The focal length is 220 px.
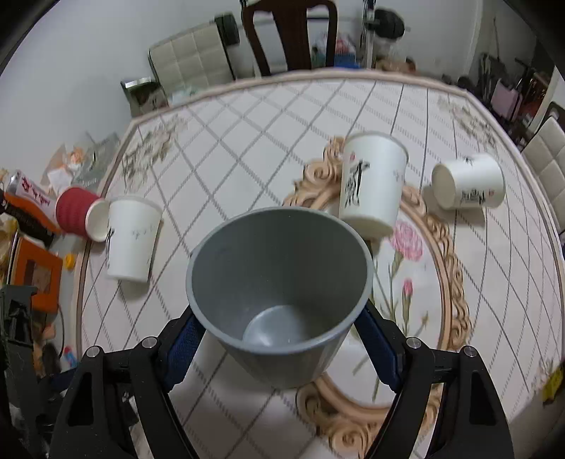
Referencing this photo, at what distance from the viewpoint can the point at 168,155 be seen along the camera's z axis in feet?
1.024

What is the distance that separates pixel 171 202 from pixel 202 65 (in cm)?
105.1

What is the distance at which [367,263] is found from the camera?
91mm

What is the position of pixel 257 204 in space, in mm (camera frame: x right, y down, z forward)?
(-26, -41, 246)

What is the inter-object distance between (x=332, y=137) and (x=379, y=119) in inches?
3.87

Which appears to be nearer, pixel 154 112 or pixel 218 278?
pixel 218 278

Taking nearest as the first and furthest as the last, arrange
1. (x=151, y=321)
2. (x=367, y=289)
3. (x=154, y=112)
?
(x=367, y=289) → (x=151, y=321) → (x=154, y=112)

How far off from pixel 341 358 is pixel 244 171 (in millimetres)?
241

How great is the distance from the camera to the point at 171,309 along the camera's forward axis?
21.0cm

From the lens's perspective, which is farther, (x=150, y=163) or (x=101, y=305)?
(x=150, y=163)

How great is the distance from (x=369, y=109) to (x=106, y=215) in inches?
17.79

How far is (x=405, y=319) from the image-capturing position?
0.575 feet

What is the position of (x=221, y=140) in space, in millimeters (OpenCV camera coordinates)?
(-90, -154, 303)

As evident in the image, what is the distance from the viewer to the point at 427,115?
284 mm

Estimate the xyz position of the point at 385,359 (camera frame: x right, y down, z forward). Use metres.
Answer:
(0.041, 0.047, 0.070)

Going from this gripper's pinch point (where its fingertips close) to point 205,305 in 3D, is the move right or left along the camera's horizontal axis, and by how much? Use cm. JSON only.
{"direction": "left", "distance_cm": 3.8}

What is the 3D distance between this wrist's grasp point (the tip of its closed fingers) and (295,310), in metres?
0.039

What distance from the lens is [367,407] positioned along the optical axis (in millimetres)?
146

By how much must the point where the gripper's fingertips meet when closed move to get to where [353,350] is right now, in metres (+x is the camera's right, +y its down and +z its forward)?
(0.065, 0.064, 0.043)

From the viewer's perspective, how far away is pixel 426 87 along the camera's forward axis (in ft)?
1.075

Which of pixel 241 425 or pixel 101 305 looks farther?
pixel 101 305

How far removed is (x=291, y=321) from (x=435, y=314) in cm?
14.9

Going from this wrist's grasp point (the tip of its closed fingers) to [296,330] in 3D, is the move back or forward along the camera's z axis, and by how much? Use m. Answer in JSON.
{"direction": "forward", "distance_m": 0.028}

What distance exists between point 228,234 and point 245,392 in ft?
0.509

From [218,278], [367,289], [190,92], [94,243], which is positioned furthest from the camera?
[190,92]

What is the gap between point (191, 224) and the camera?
24.8cm

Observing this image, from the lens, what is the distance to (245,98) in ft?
1.140
